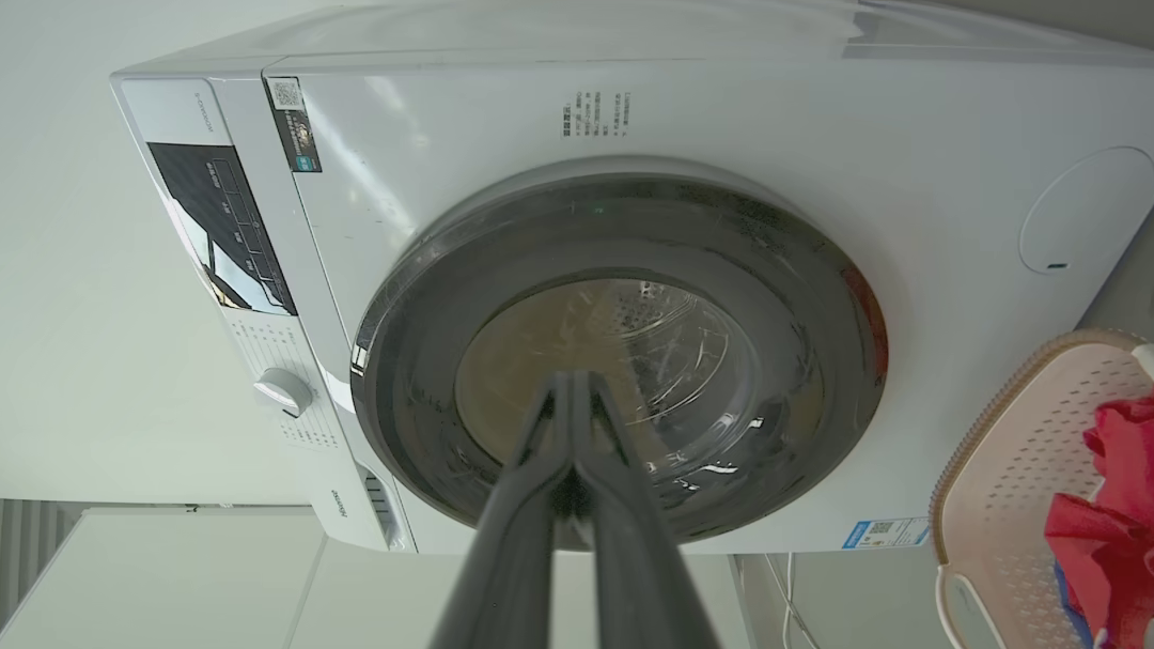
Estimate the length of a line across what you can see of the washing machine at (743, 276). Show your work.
Actual span: about 81.4 cm
Endpoints: (199, 276), (1106, 276)
Apparent span = 1106 - 199 = 907 px
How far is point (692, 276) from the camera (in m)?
0.412
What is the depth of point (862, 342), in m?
0.428
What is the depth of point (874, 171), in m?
0.389
